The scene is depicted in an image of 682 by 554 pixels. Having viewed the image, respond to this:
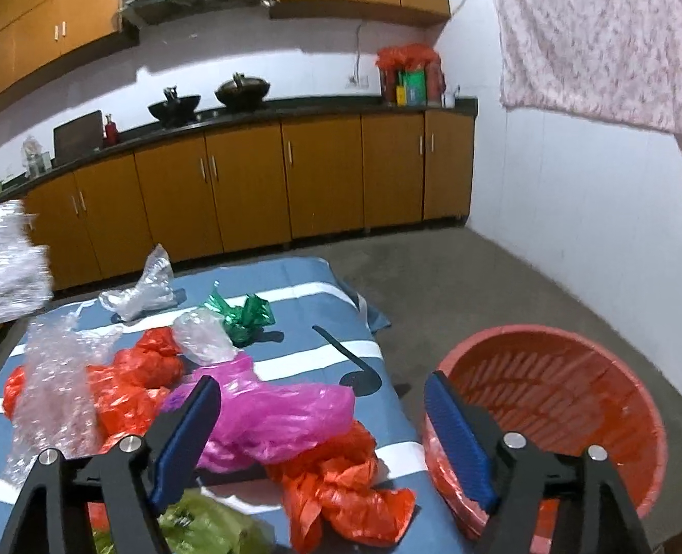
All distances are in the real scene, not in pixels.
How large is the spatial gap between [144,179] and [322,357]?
147.7 centimetres

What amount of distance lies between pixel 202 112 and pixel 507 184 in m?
1.84

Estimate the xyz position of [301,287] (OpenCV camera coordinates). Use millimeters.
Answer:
(-52, 14, 420)

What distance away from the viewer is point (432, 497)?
0.566 ft

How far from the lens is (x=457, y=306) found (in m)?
1.22

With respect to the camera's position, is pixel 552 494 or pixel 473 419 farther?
pixel 473 419

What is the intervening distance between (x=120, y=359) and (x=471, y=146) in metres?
1.98

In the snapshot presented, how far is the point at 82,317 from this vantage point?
0.38 meters

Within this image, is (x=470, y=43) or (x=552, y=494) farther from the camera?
(x=470, y=43)

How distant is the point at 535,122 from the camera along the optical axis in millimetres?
1210

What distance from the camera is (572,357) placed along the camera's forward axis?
0.30 metres

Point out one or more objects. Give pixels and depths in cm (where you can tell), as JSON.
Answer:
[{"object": "green bag", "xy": [216, 536]}, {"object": "pink bag", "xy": [283, 418], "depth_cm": 13.7}, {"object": "red basket", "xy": [556, 403], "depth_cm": 32.6}, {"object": "pink floral cloth", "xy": [607, 42]}]

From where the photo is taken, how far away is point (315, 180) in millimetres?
1572

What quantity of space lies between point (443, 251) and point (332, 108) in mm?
939

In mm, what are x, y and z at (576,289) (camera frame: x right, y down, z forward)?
(1114, 40, 1198)

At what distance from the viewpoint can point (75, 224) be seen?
123.6 centimetres

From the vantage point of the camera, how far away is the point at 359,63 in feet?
5.88

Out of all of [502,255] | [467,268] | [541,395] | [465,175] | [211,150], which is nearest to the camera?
[541,395]
